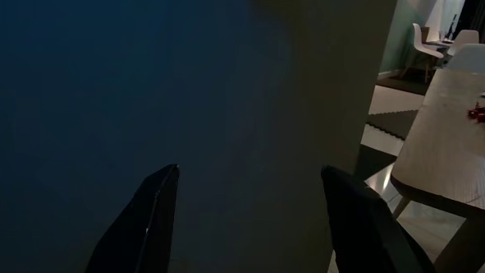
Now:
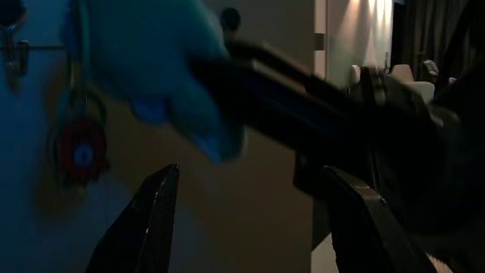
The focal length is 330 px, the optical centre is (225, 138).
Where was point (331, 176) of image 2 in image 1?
on the gripper
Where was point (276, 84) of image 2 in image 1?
out of view
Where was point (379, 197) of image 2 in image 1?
on the gripper
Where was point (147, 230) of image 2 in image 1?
on the gripper
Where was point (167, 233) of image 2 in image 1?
on the gripper
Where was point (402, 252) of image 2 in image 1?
on the gripper
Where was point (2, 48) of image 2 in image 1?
out of view
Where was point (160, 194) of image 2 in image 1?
on the gripper
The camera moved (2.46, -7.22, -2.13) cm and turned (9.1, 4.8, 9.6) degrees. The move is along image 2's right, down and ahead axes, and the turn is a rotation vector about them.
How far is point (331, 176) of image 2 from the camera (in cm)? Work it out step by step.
Match in image 1: it moves with the camera, so can't triangulate
Depth ≈ 10.1 cm
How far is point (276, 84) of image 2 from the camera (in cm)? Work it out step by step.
Match in image 1: out of view, so can't triangulate
Depth ≈ 13.8 cm
